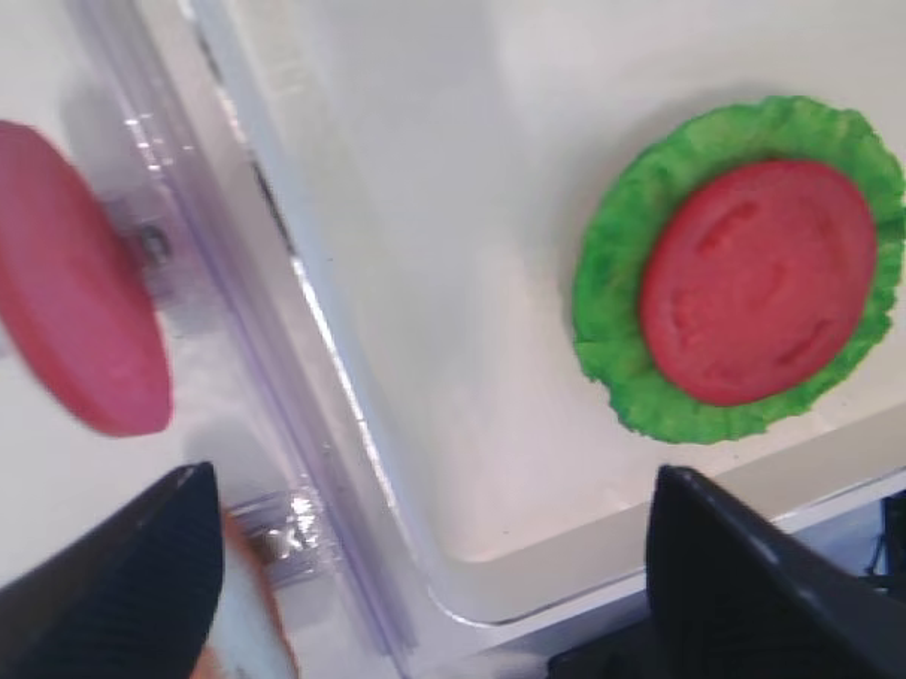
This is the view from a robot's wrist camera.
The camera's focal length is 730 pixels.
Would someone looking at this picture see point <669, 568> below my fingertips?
yes
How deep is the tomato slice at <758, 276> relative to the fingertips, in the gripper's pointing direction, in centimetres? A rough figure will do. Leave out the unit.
12
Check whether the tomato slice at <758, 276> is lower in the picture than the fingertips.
no
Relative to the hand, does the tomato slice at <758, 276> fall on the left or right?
right
